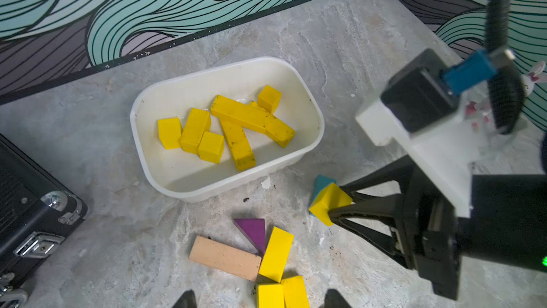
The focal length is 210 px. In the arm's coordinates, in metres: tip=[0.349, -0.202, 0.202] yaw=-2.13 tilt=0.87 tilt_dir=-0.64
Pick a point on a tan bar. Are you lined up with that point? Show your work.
Tan bar: at (224, 257)
Going straight down, the gripper lands at: (246, 280)
Error right in the image: about -0.029 m
Error up in the image: about 0.026 m
Image right, in the arm's axes = (cos(yaw), sin(yaw)) = (cos(-2.13), sin(-2.13)) = (-0.531, -0.848)
Image up, in the arm's axes = (-sin(yaw), cos(yaw)) = (0.848, -0.531)
Move = error right * image right + error up * image up = -0.029 * (-0.531, -0.848) + 0.026 * (0.848, -0.531) = (0.037, 0.011) m
New position = tip + move = (0.349, -0.202) + (0.037, 0.011) = (0.386, -0.191) m
Distance to move = sqrt(0.037^2 + 0.011^2) = 0.039 m
Lined up (within 0.02 m)? 0.039 >= 0.02, so no
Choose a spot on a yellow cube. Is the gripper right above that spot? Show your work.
Yellow cube: at (271, 300)
Going straight down, the gripper lands at: (246, 280)
Error right in the image: about 0.029 m
Error up in the image: about -0.018 m
Image right, in the arm's axes = (cos(yaw), sin(yaw)) = (cos(-2.13), sin(-2.13)) = (-0.531, -0.848)
Image up, in the arm's axes = (-sin(yaw), cos(yaw)) = (0.848, -0.531)
Move = error right * image right + error up * image up = 0.029 * (-0.531, -0.848) + (-0.018) * (0.848, -0.531) = (-0.031, -0.015) m
New position = tip + move = (0.349, -0.202) + (-0.031, -0.015) = (0.318, -0.217) m
Distance to move = sqrt((-0.031)^2 + (-0.015)^2) = 0.034 m
Lined up (within 0.02 m)? 0.034 >= 0.02, so no
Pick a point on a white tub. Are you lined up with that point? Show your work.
White tub: at (313, 117)
Going straight down, the gripper lands at: (246, 280)
Error right in the image: about 0.094 m
Error up in the image: about 0.206 m
Image right, in the arm's axes = (cos(yaw), sin(yaw)) = (cos(-2.13), sin(-2.13)) = (-0.531, -0.848)
Image up, in the arm's axes = (-sin(yaw), cos(yaw)) = (0.848, -0.531)
Move = error right * image right + error up * image up = 0.094 * (-0.531, -0.848) + 0.206 * (0.848, -0.531) = (0.125, -0.189) m
New position = tip + move = (0.349, -0.202) + (0.125, -0.189) = (0.474, -0.391) m
Distance to move = sqrt(0.125^2 + (-0.189)^2) = 0.227 m
Lined up (within 0.02 m)? 0.227 >= 0.02, so no
